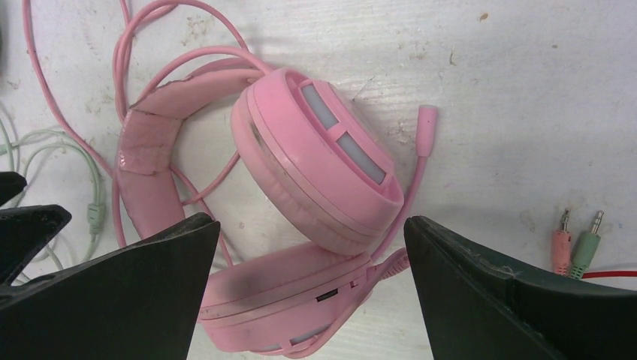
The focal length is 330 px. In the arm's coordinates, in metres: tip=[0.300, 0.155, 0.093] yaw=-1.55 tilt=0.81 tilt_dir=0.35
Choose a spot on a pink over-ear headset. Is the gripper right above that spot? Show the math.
Pink over-ear headset: at (282, 299)
Going straight down, the gripper lands at: (309, 219)
Error right in the picture ≈ -0.009 m
Error up in the picture ≈ -0.035 m
Picture right, in the arm's axes = (cos(yaw), sin(yaw)) = (cos(-1.55), sin(-1.55)) = (0.021, -1.000)
Picture up, in the arm's axes = (-sin(yaw), cos(yaw)) = (1.000, 0.021)
Move = error right × picture right + error up × picture up = -0.009 × (0.021, -1.000) + (-0.035) × (1.000, 0.021) = (-0.035, 0.008) m
Goal = tip + move = (0.300, 0.155) + (-0.035, 0.008) = (0.265, 0.163) m
Length of the move = √((-0.035)² + 0.008²) = 0.036 m
Lined up (within 0.02 m)? 0.036 ≥ 0.02, so no
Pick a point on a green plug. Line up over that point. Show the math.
Green plug: at (589, 239)
Going straight down, the gripper lands at: (309, 219)
Error right in the picture ≈ 0.141 m
Error up in the picture ≈ -0.020 m
Picture right, in the arm's axes = (cos(yaw), sin(yaw)) = (cos(-1.55), sin(-1.55)) = (0.021, -1.000)
Picture up, in the arm's axes = (-sin(yaw), cos(yaw)) = (1.000, 0.021)
Move = error right × picture right + error up × picture up = 0.141 × (0.021, -1.000) + (-0.020) × (1.000, 0.021) = (-0.017, -0.141) m
Goal = tip + move = (0.300, 0.155) + (-0.017, -0.141) = (0.283, 0.014) m
Length of the move = √((-0.017)² + (-0.141)²) = 0.142 m
Lined up already (within 0.02 m)? 0.142 ≥ 0.02, so no
